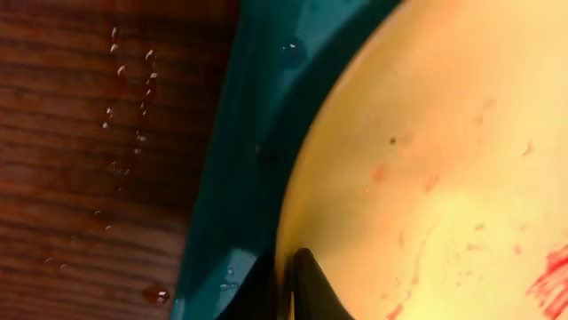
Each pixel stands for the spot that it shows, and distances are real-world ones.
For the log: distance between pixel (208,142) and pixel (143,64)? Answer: Around 2.8 cm.
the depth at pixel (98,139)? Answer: That's 8.6 cm.
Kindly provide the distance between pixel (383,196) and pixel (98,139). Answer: It comes to 9.2 cm.
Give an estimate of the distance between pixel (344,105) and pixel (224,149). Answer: Close to 3.9 cm.
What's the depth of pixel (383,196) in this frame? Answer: 9.7 cm.
